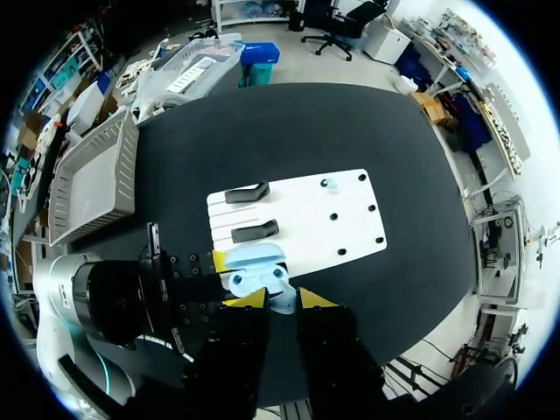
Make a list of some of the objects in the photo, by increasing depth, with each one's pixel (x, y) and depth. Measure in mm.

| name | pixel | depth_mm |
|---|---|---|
| black plastic handle | [239, 235] | 260 |
| black plastic handle | [234, 196] | 269 |
| white board | [325, 220] | 302 |

